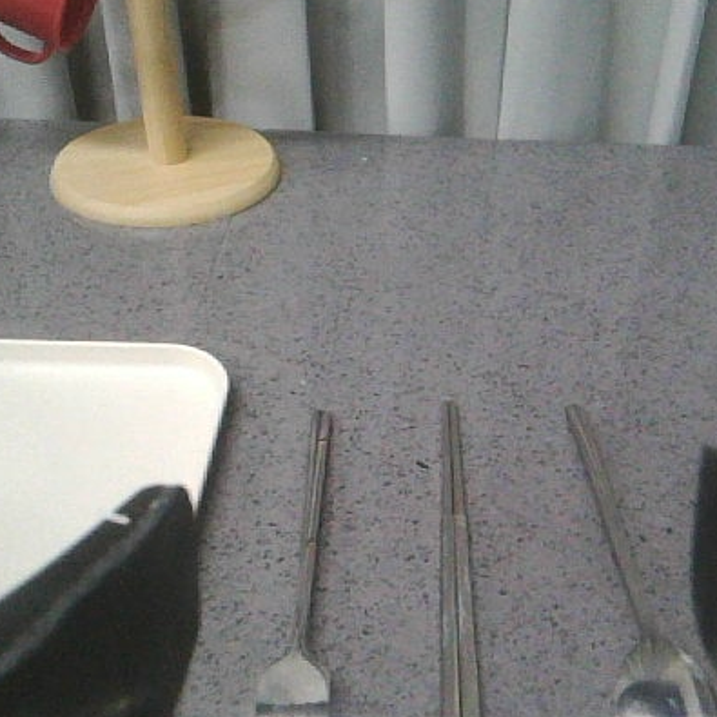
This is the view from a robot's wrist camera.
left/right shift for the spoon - 7.6 centimeters to the right
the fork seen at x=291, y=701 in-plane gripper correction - 5.1 centimeters to the left; 15.8 centimeters down
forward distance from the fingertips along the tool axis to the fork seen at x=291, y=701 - 13.3 centimeters
